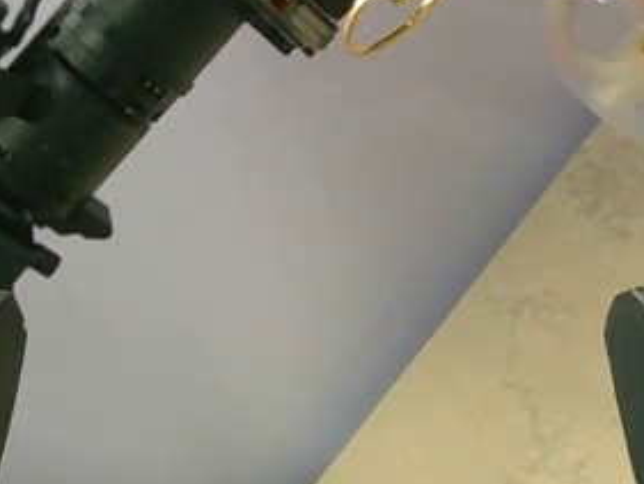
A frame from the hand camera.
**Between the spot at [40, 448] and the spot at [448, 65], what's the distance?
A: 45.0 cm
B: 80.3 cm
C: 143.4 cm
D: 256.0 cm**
A: 45.0 cm

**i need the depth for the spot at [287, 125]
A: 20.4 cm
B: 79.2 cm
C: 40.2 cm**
B: 79.2 cm

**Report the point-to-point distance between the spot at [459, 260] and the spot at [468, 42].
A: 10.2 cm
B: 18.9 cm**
B: 18.9 cm

